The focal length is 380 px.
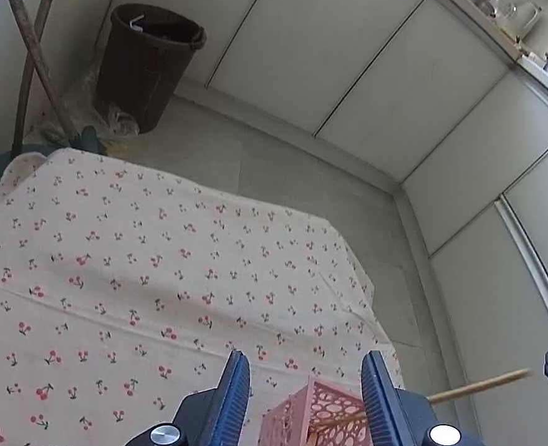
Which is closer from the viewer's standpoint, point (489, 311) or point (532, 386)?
point (532, 386)

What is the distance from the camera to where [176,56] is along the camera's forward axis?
845mm

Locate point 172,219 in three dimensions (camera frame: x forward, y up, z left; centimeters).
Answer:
(49.9, 0.6, 13.5)

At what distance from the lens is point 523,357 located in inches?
29.06

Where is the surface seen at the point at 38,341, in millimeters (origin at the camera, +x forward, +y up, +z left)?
(312, -107, 233)

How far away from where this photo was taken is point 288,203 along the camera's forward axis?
3.755 feet

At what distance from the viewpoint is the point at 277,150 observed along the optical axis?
1.319 meters

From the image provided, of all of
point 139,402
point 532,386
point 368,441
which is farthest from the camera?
point 532,386

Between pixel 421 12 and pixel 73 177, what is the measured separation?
3.434 feet

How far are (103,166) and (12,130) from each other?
39.5 centimetres

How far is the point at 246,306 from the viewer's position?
0.463m

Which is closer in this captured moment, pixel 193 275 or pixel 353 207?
pixel 193 275

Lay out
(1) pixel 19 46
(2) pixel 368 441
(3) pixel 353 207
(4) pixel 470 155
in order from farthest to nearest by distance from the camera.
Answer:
(3) pixel 353 207 > (4) pixel 470 155 > (1) pixel 19 46 > (2) pixel 368 441

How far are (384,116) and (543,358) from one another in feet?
2.995

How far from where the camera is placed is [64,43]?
77.4cm

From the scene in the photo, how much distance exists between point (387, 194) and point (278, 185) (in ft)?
1.832

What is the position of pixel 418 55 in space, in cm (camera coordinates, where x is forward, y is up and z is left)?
(108.8, 54.8, -44.4)

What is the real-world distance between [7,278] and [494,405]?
1008mm

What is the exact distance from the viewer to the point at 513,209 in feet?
3.038

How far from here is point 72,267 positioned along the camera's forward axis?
1.259ft

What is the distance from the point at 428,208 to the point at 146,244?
1071 millimetres

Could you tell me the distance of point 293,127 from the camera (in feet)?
4.296
